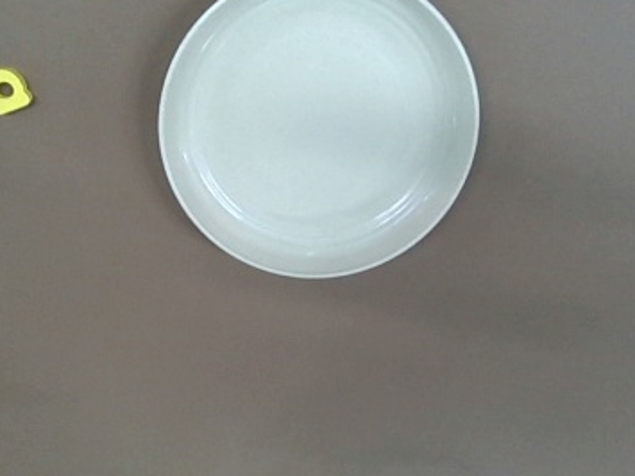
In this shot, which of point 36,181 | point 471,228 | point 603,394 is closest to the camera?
point 36,181

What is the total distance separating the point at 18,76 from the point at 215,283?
7.31 inches

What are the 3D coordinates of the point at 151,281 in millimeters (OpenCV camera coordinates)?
(-118, 31, 488)

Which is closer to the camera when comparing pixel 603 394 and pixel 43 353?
pixel 43 353

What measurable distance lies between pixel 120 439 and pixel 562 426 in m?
0.363

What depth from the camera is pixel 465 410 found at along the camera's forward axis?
0.559m

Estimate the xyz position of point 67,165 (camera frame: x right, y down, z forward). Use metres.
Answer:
(-0.163, -0.047, 0.449)

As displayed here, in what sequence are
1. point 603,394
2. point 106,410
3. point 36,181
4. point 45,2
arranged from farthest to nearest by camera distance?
point 603,394 → point 106,410 → point 36,181 → point 45,2

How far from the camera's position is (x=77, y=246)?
472mm

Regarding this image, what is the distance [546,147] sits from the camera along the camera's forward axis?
1.551ft

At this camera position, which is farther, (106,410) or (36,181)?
(106,410)

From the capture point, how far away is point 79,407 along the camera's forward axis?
0.527m

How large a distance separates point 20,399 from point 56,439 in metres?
0.045

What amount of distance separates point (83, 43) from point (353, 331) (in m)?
0.272

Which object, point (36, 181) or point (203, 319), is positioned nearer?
point (36, 181)

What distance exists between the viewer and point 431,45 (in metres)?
0.423

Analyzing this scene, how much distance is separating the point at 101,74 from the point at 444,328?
11.87 inches

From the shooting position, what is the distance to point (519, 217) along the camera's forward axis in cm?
49.3

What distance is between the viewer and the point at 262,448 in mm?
558

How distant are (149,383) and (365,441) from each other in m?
0.182

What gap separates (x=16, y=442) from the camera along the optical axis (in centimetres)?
53.6

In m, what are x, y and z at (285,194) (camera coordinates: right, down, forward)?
(-0.022, -0.029, 0.465)

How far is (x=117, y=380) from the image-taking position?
1.706 ft
